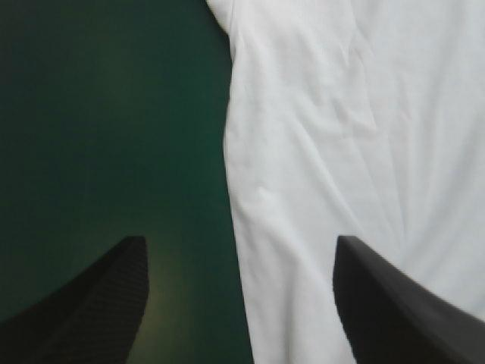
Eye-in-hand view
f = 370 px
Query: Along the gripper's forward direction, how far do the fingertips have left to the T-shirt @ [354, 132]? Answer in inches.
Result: Approximately 6.8 inches.
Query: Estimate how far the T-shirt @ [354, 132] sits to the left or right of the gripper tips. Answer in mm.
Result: Something like 87 millimetres right.
